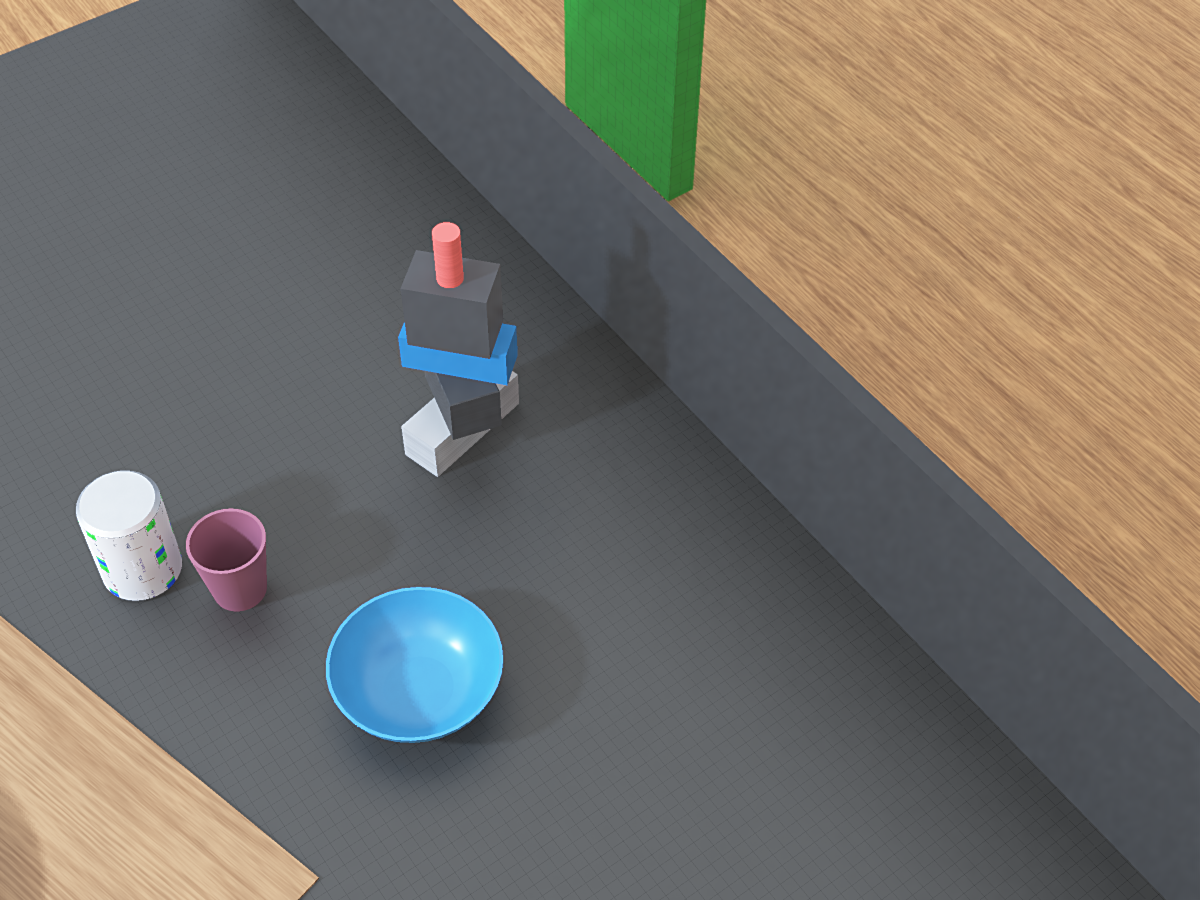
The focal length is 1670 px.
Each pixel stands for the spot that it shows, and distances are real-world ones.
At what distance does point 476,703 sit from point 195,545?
29.4 centimetres

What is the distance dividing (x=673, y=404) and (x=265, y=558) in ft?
1.457

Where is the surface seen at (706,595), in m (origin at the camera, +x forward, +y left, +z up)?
(1.551, -0.099, -0.135)

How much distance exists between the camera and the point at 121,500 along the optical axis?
147.7 cm

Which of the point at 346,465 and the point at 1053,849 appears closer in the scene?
the point at 1053,849

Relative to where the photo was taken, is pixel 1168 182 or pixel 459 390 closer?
pixel 459 390

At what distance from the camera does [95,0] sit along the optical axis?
3451mm

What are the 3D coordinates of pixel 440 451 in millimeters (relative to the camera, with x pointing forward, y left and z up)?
(1609, 154, -1)

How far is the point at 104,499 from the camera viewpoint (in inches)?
58.15

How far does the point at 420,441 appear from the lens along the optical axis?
160.7cm

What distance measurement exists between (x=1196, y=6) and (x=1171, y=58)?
0.623ft

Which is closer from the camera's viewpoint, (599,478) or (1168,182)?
(599,478)

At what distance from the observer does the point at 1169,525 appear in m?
2.655

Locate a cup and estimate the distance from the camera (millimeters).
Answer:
(230, 550), 1544 millimeters

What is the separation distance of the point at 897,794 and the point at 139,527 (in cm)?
69.8

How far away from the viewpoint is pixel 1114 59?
132.34 inches

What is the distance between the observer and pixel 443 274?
58.26 inches

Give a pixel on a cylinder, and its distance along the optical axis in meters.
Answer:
[448,255], 1.460 meters

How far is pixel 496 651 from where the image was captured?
1.464 meters
